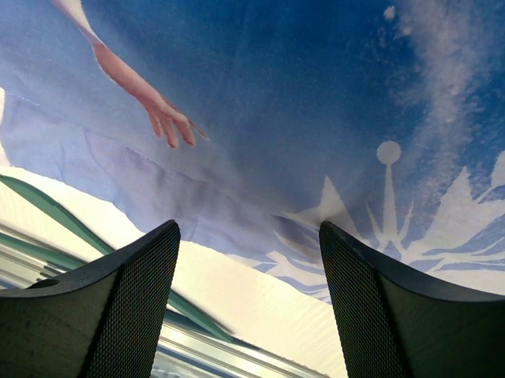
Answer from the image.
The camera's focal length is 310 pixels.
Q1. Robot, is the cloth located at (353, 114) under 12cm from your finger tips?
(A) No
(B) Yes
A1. (B) Yes

